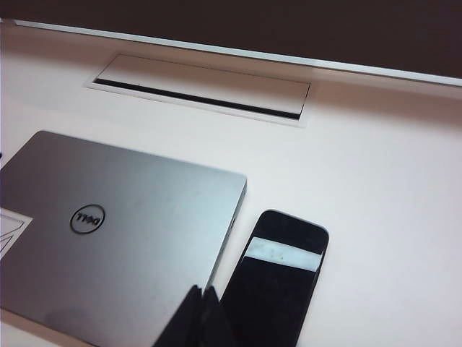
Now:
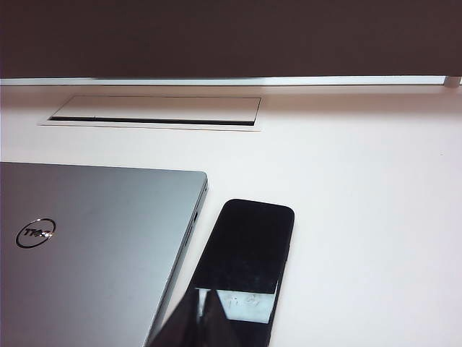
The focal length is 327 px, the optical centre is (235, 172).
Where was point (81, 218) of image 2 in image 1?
[129, 210]
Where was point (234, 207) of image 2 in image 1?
[270, 219]
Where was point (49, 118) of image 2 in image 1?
[94, 80]
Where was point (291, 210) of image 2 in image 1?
[326, 232]
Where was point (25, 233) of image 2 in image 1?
[78, 217]
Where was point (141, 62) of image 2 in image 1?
[189, 28]
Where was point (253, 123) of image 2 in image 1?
[298, 116]
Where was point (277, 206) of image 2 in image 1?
[313, 225]
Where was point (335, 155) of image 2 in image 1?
[378, 170]
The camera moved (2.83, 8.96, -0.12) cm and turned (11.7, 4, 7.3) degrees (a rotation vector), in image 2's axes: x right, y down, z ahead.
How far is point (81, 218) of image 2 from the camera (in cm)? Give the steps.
In image 1: (129, 210)
Lens distortion: small
With the camera's turn undone = (129, 210) rotated by (-11.7, -4, -7.3) degrees = (108, 298)
Disparity in y = 298 - 218 = 80 px
Pixels from centre = 298 - 172 = 126 px
Depth = (focal length * move down - pixels from centre * move ahead) / disparity = (327 * 8.96 - 126 * (-0.12)) / 80 = (2929.92 - (-15.12)) / 80 = 2945.04 / 80 = 36.8 cm
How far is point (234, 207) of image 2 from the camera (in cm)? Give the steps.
In image 1: (270, 219)
Lens distortion: small
With the camera's turn undone = (270, 219) rotated by (-11.7, -4, -7.3) degrees = (259, 286)
Disparity in y = 286 - 207 = 79 px
Pixels from centre = 286 - 172 = 114 px
Depth = (focal length * move down - pixels from centre * move ahead) / disparity = (327 * 8.96 - 114 * (-0.12)) / 79 = (2929.92 - (-13.68)) / 79 = 2943.6 / 79 = 37.3 cm
